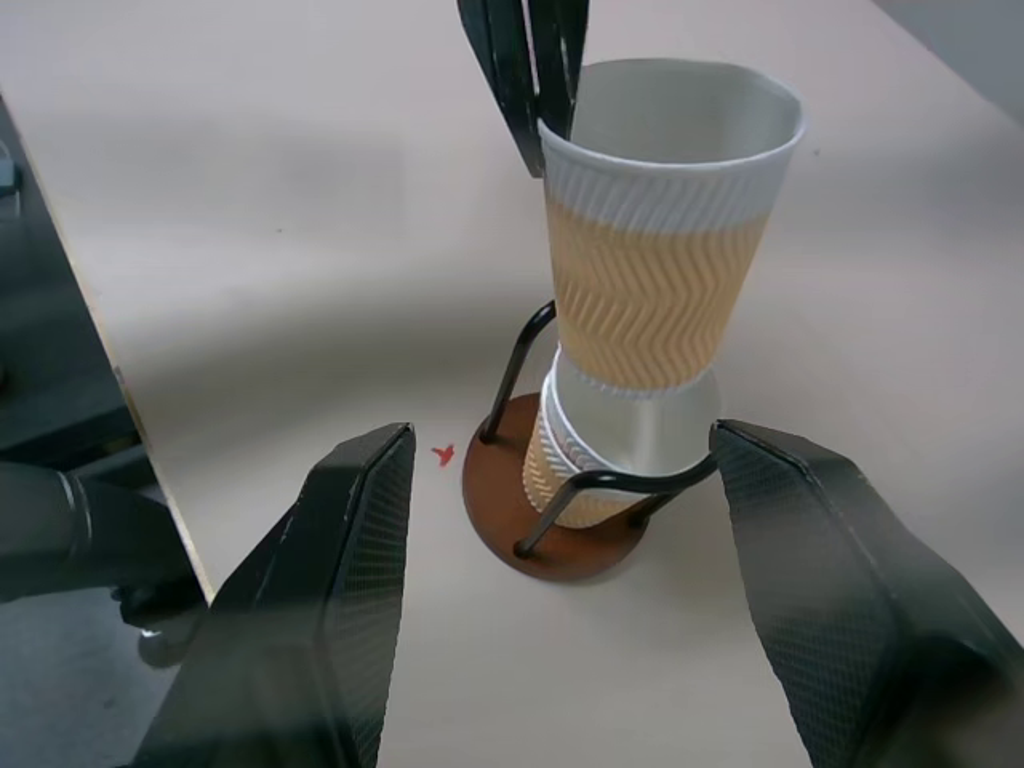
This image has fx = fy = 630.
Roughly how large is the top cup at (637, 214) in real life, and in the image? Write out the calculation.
True span: about 9.6 cm
Edge pixels: (577, 366), (698, 62)
Span in pixels = sqrt((698 - 577)^2 + (366 - 62)^2) = 327 px
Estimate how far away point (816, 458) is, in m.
0.078
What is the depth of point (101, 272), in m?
0.357
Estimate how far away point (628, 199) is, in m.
0.147
